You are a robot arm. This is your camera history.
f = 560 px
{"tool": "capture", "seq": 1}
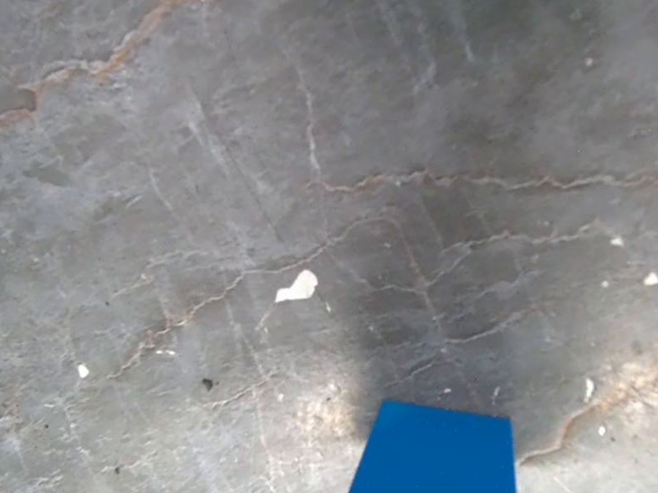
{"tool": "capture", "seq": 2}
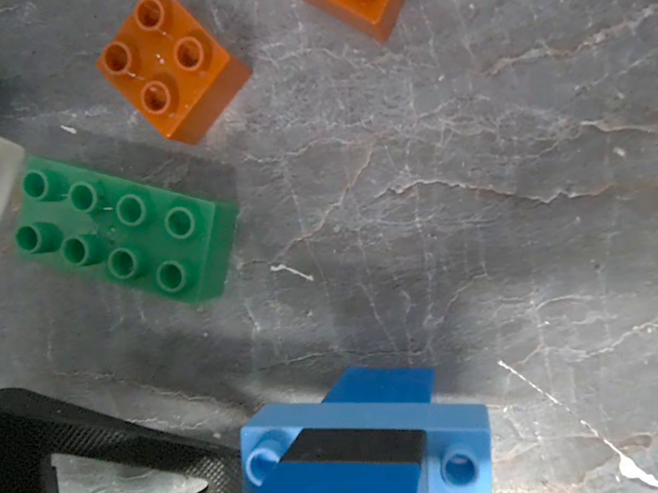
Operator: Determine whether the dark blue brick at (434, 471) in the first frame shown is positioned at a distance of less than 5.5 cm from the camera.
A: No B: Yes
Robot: A
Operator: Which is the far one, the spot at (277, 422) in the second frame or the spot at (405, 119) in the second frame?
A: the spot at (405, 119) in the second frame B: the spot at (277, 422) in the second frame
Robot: A
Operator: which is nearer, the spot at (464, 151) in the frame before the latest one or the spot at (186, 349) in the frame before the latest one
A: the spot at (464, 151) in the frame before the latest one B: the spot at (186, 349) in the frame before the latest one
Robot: A
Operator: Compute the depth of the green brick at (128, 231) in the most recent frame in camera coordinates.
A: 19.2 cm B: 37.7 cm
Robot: A
